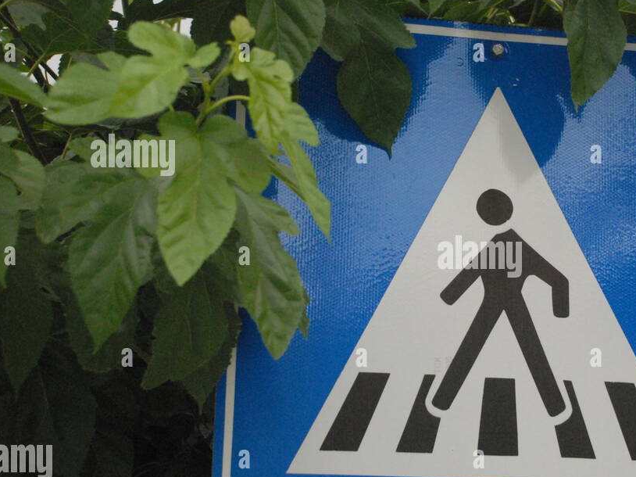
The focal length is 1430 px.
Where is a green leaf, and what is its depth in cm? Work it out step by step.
Position in the image: (286, 127)
Edge pixels: (255, 48), (326, 235)
Span in pixels = √((326 − 255)² + (235 − 48)²) = 200 px
Actual span ≈ 17.1 cm
Depth = focal length × actual span ÷ span in pixels = 1430 × 17.1 ÷ 200 = 122.3 cm
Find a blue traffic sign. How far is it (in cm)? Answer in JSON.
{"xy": [513, 317], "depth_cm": 155.5}
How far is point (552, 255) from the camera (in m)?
1.59
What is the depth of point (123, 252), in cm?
127.0
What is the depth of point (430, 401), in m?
1.53
